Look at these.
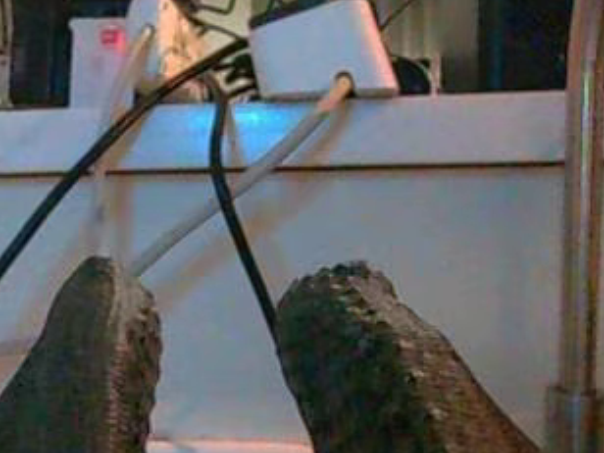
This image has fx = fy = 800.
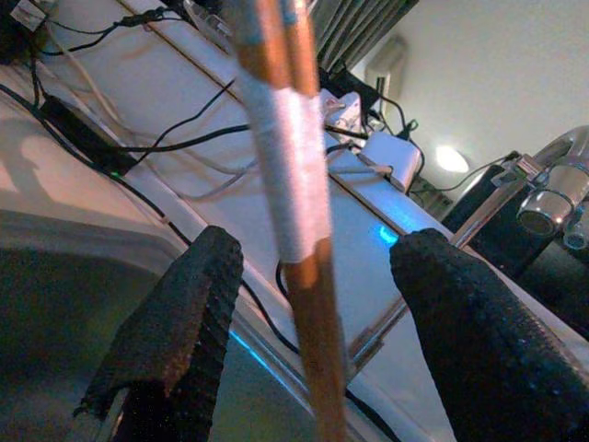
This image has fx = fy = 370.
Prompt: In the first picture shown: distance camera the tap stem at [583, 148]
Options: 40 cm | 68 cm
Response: 40 cm

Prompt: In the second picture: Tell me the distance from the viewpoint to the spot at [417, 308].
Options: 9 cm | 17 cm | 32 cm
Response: 9 cm

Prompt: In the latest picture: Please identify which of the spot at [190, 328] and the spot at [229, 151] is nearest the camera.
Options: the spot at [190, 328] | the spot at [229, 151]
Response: the spot at [190, 328]

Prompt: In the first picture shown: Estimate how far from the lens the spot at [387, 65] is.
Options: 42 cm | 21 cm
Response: 42 cm

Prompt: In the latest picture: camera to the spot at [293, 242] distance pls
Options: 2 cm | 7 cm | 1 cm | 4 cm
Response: 7 cm

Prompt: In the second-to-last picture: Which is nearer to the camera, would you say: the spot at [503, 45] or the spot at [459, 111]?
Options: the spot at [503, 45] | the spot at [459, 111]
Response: the spot at [459, 111]

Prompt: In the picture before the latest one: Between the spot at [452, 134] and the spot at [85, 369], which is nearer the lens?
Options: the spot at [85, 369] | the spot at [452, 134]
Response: the spot at [85, 369]

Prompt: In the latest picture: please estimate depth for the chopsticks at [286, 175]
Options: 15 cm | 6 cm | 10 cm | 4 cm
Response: 6 cm

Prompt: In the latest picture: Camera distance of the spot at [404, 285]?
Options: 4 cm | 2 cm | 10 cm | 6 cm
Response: 10 cm

